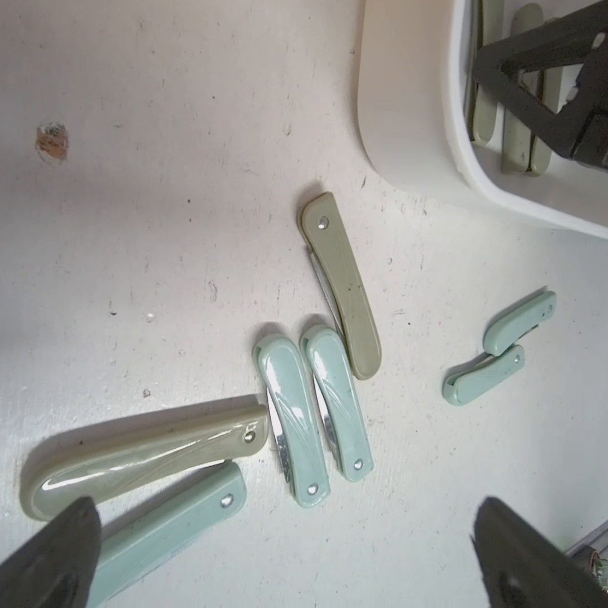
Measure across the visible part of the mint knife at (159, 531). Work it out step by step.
True span ≈ 2.4 cm
Edges: (148, 513), (174, 555)
Span in the image = √((174 − 148)² + (555 − 513)²) = 49 px
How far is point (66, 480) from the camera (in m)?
0.15
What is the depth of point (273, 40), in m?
0.17
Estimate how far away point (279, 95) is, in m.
0.18
